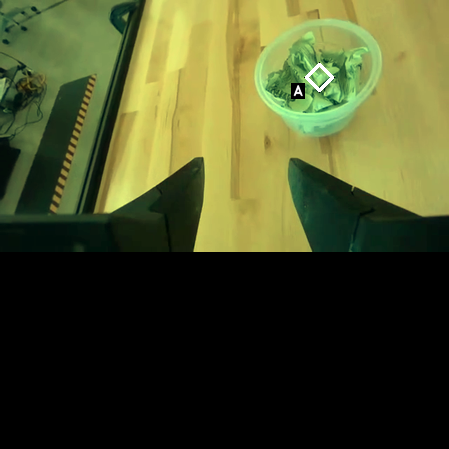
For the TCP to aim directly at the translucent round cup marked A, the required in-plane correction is 0.070 meters right and 0.030 meters up.
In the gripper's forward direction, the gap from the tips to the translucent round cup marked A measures 0.104 meters.
